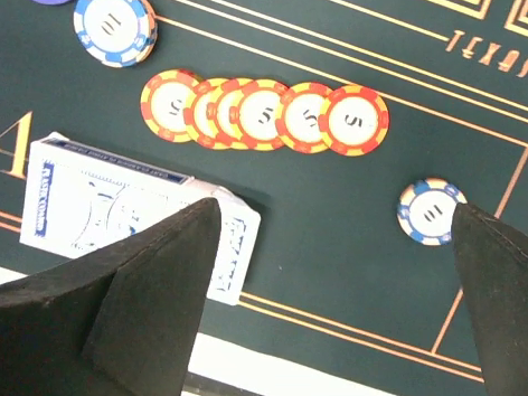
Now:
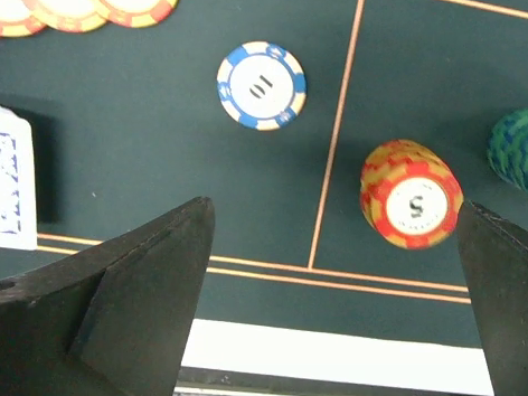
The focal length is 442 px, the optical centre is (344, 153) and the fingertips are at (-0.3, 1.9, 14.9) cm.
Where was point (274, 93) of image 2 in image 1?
[442, 219]
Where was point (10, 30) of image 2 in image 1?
[260, 146]
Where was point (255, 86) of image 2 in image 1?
[429, 212]
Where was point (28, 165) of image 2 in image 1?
[249, 244]
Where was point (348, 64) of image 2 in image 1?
[501, 206]
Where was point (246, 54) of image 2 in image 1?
[428, 188]
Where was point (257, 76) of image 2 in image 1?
[432, 205]
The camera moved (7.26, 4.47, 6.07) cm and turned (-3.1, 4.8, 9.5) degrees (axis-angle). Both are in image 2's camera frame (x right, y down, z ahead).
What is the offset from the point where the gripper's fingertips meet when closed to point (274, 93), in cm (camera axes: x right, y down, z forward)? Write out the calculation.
Match in image 1: (442, 219)
Lens distortion: small
Corrected for the turn = (442, 219) rotated by (3.1, -4.8, -9.5) degrees = (411, 180)
Disparity in x = 411 - 274 = 137 px
Pixels from centre = 411 - 344 = 67 px
Depth = (focal length * move right - pixels from centre * move ahead) / disparity = (442 * 7.26 - 67 * 6.07) / 137 = (3208.92 - 406.69) / 137 = 2802.23 / 137 = 20.5 cm
Right of the camera = (x - centre x) * depth / focal length = (274 - 344) * 20.5 / 442 = -3.2 cm
Down from the camera = (y - centre y) * depth / focal length = (93 - 153) * 20.5 / 442 = -2.8 cm
Offset = (right, down, depth) - fingertips = (-3.2, -2.8, 20.5) - (-0.3, 1.9, 14.9) = (-2.9, -4.7, 5.6) cm
Between the fingers? no
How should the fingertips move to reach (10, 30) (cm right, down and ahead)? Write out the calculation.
Match in image 1: (260, 146)
Lens distortion: small
Corrected for the turn = (260, 146) rotated by (3.1, -4.8, -9.5) degrees = (219, 139)
Disparity in x = 219 - 10 = 209 px
Pixels from centre = 219 - 344 = -125 px
Depth = (focal length * move right - pixels from centre * move ahead) / disparity = (442 * 7.26 - (-125) * 6.07) / 209 = (3208.92 - (-758.75)) / 209 = 3967.67 / 209 = 19.0 cm
Right of the camera ~ -14.6 cm
Down from the camera ~ -5.4 cm
Offset = (right, down, depth) - fingertips = (-14.6, -5.4, 19.0) - (-0.3, 1.9, 14.9) = (-14.3, -7.3, 4.1) cm
Between the fingers? no
